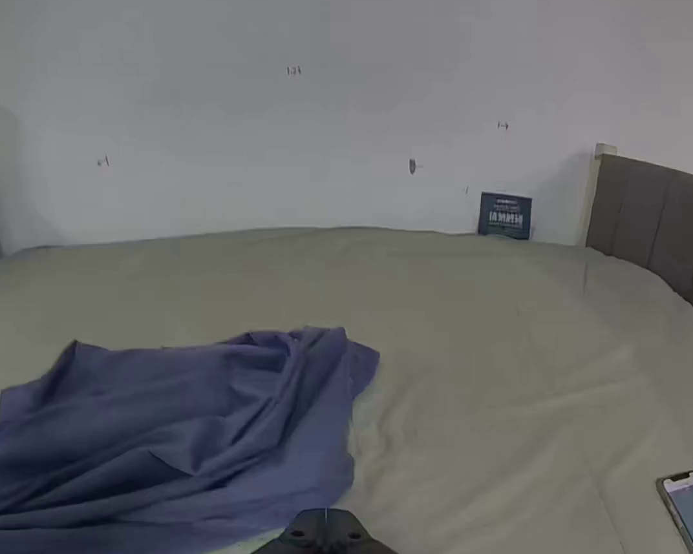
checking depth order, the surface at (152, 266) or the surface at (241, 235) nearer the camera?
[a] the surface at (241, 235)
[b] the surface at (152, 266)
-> b
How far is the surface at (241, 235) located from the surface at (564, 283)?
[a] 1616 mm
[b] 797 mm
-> b
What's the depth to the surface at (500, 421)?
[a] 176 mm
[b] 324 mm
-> b
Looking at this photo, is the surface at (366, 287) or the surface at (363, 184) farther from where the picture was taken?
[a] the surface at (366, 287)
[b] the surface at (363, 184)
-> b
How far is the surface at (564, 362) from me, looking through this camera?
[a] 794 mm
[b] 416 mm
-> b
